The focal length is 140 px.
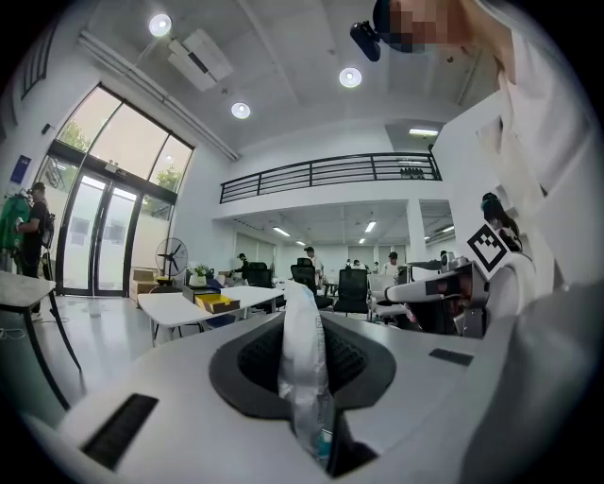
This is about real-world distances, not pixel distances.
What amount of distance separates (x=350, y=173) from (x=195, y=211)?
14.158 ft

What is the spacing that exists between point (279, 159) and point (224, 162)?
2.280 meters

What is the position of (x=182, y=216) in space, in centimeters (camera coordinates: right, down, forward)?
(-313.5, -67.2, 318.1)

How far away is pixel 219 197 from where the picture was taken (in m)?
4.382

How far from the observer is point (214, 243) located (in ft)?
13.802

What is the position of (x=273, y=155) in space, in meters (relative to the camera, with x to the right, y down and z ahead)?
(-0.804, -2.694, 4.003)

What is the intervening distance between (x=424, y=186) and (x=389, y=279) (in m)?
2.145

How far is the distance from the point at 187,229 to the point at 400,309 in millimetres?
4937

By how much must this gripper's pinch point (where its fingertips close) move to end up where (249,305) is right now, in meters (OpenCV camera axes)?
(-0.342, 0.380, 0.777)

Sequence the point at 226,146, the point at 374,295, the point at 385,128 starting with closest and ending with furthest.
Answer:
the point at 374,295
the point at 385,128
the point at 226,146

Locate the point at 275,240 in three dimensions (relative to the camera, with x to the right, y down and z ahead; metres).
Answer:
(-1.166, -0.061, 6.850)

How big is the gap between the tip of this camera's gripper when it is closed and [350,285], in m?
2.358

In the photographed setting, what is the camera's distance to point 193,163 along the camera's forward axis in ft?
11.067

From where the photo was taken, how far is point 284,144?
12.948 ft

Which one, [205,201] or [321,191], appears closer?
[321,191]

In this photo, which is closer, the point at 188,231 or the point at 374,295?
the point at 374,295

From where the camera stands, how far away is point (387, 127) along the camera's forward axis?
3.223m

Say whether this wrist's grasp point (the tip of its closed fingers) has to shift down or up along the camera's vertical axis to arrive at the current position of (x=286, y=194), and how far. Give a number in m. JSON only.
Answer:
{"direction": "up", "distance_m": 1.204}

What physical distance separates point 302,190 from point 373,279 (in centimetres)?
239.1

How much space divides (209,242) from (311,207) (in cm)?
329.8

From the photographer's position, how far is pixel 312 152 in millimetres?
3555

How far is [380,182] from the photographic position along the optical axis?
2642mm

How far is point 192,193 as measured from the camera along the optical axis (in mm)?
3439

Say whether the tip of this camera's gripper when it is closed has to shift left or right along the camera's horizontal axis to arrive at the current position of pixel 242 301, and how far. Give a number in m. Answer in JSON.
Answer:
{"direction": "left", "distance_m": 0.426}

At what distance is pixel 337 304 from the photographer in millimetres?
1994

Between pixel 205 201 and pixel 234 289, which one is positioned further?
pixel 205 201

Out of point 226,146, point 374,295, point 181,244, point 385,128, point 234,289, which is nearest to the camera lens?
point 234,289
